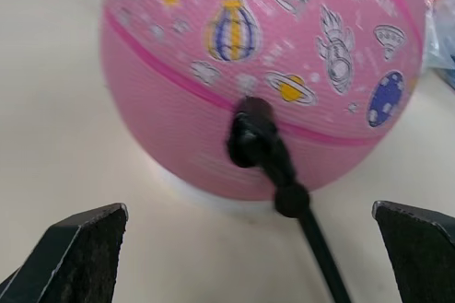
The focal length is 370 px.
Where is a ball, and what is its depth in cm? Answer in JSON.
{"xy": [324, 46], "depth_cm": 13.7}
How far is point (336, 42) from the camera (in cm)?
13.8
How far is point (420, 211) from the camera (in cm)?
8.8
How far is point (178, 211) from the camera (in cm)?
23.7
